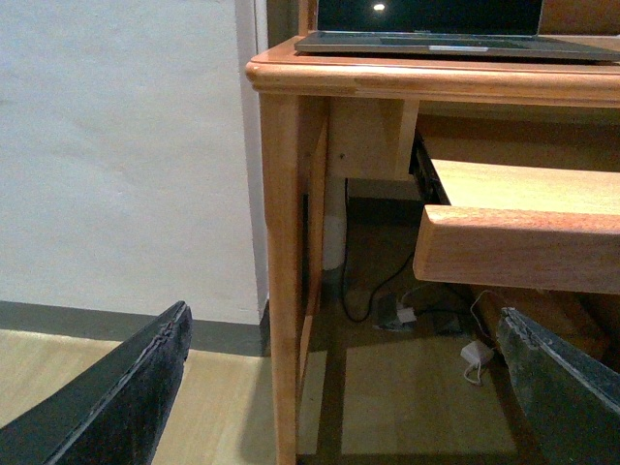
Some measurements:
| the pulled-out wooden tray located at 523,232 to pixel 555,180 straight line | 5.3in |
| pixel 263,88 depth value | 13.4in |
| which nearer pixel 555,180 or the pulled-out wooden tray located at 523,232 | The pulled-out wooden tray located at 523,232 |
| the desk leg located at 281,291 compared to pixel 237,429, nearer | The desk leg located at 281,291 |
